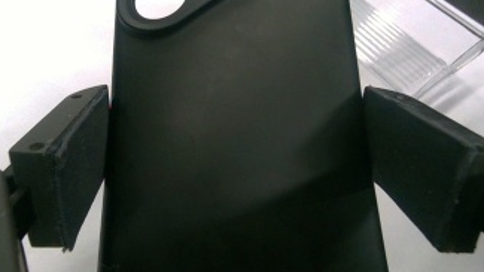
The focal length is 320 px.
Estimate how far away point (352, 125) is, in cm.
8.9
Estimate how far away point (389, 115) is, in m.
0.081
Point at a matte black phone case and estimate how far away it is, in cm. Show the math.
Pixel: (239, 190)
Endpoints: (112, 101), (361, 101)
Size in pixels = 361 - 112 = 249 px
Physical size: about 7.3 cm
Distance from the camera = focal length * physical size / size in pixels = 320 * 7.3 / 249 = 9.4 cm
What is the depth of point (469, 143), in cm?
6.2
